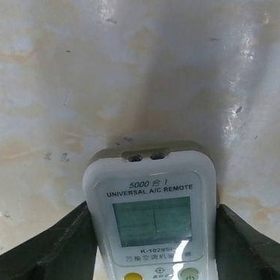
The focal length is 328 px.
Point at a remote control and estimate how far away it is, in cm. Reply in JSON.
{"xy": [153, 238], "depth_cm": 13.1}
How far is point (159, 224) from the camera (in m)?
0.127
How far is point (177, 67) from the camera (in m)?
0.119
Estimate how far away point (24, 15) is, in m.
0.108
